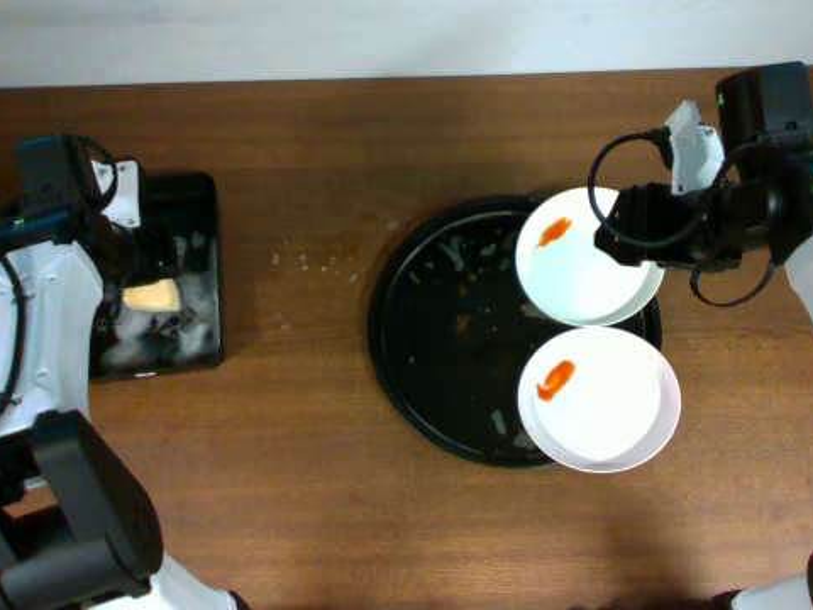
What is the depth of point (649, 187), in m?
0.630
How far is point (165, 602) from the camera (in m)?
0.552
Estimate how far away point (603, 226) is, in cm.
70.7
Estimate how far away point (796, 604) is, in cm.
56.8
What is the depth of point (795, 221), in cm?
48.0
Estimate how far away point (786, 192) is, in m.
0.484
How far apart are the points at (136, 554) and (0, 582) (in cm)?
7.8
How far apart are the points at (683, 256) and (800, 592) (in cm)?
26.8
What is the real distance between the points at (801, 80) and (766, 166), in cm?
7.9
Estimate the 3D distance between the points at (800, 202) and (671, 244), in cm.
16.9
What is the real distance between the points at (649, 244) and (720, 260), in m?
0.077
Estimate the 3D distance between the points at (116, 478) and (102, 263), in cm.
21.4
